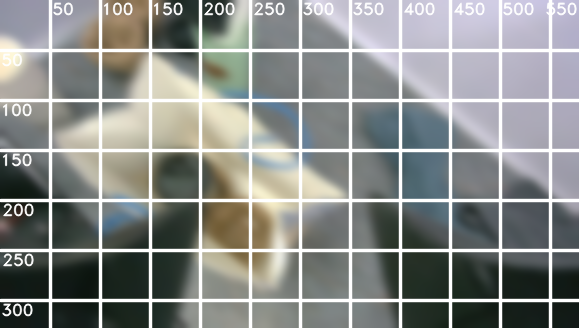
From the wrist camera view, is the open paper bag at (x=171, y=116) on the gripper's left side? Yep.
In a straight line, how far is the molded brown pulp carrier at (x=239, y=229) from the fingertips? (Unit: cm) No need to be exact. 42
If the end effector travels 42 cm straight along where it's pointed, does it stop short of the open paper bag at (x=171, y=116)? Nope.
